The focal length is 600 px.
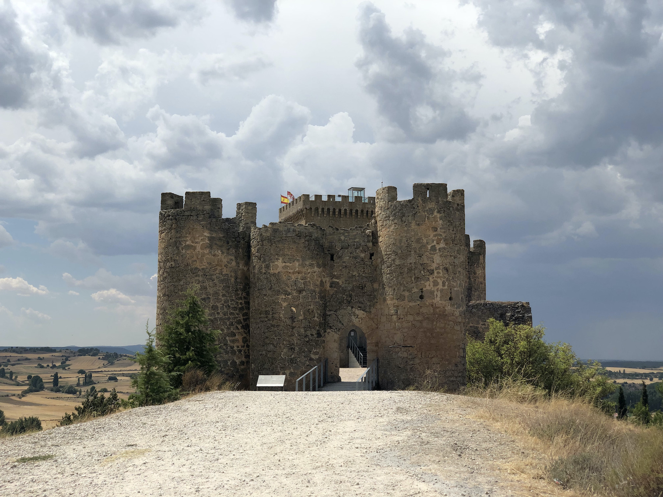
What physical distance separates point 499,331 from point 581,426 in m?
12.9

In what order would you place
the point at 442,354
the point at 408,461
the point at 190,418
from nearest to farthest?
the point at 408,461
the point at 190,418
the point at 442,354

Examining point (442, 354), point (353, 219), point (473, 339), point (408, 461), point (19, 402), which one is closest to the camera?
point (408, 461)

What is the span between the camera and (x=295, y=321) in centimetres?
2066

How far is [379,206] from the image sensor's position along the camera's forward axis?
21.3 m

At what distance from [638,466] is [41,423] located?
51.6ft

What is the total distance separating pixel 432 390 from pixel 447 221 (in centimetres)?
567

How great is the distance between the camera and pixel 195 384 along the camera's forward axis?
18219 mm

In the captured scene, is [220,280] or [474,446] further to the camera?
[220,280]

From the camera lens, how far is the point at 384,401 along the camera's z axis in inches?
565

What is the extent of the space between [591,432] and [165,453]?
7.59 m

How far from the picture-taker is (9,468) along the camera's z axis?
32.4 feet

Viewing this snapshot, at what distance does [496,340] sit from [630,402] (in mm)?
59496

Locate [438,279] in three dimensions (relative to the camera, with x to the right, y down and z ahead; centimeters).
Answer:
(359, 103, 1998)

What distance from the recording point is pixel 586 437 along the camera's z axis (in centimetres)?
1035

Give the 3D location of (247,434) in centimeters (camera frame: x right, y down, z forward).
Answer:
(-164, 363, 1164)

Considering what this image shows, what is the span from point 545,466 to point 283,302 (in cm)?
1286

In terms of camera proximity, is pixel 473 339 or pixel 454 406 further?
pixel 473 339

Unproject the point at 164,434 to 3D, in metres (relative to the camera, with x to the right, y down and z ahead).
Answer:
(-3.31, 3.71, 11.83)

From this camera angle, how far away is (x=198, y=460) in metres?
9.88

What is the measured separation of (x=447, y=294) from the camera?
20.0 meters

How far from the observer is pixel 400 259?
2038cm

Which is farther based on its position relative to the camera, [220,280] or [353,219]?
[353,219]
